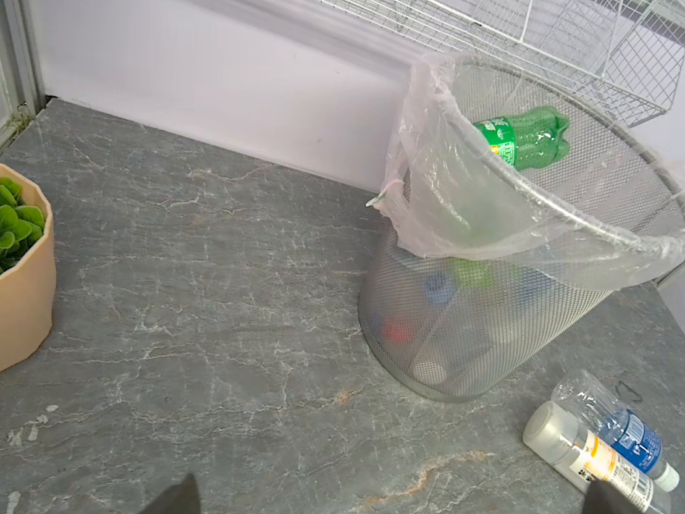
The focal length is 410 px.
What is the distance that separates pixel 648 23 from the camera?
0.55 meters

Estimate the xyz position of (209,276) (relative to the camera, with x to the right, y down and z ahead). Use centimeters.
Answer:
(-15.3, 2.2, 50.3)

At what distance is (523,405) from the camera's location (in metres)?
0.52

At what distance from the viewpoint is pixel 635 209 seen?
1.357 feet

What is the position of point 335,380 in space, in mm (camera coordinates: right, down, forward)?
(-5, 129, 461)

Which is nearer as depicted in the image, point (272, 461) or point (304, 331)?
point (272, 461)

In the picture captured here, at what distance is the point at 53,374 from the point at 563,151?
0.54 meters

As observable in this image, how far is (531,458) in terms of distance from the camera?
0.47 m

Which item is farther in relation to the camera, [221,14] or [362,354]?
[221,14]

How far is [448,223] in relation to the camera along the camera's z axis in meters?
0.33

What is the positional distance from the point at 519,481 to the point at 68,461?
43.5 centimetres

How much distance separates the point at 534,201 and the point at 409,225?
0.12 metres

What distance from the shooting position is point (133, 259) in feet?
1.60

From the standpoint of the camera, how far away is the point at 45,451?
0.35 m

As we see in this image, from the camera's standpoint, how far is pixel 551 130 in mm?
439

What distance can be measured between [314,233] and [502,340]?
311 mm

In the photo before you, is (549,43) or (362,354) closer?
(362,354)

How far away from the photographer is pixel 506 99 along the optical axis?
0.47 m

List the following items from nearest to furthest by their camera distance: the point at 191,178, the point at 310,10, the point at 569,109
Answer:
the point at 569,109
the point at 310,10
the point at 191,178

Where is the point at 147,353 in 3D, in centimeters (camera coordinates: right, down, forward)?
(-18.8, 8.8, 42.4)

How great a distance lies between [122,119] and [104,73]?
59mm

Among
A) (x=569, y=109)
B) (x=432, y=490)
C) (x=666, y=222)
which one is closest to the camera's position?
(x=666, y=222)

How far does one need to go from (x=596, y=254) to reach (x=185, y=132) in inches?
23.72
